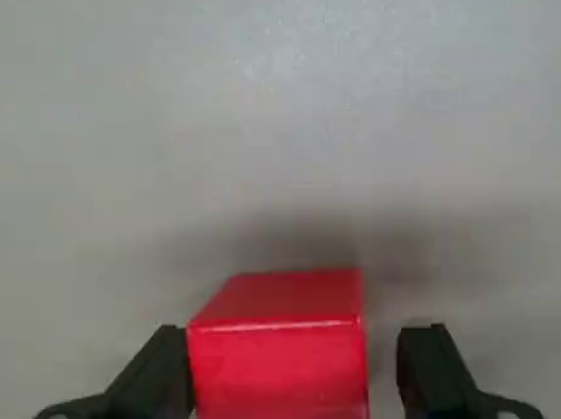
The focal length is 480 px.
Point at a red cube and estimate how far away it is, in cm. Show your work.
Position in the image: (278, 339)
Edge pixels: (194, 378), (366, 371)
Apparent size = sqrt((366 - 194)^2 + (378 - 371)^2) = 172 px
Actual size: about 4.5 cm
Distance from the camera = focal length * actual size / apparent size = 480 * 4.5 / 172 = 12.6 cm
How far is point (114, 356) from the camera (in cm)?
18.3
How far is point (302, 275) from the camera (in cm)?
16.9
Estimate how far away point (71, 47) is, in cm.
17.4
